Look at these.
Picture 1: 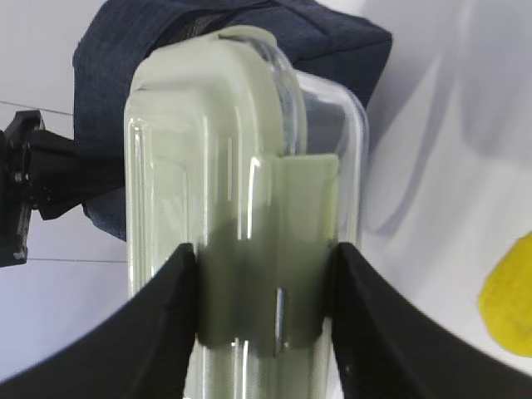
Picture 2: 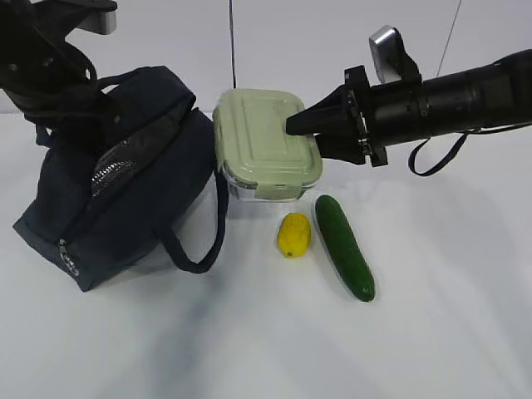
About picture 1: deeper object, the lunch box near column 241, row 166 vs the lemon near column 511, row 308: The lemon.
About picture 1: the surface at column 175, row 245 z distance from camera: 129 mm.
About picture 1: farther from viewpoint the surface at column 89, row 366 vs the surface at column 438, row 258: The surface at column 438, row 258.
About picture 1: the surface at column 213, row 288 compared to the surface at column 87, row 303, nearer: The surface at column 213, row 288.
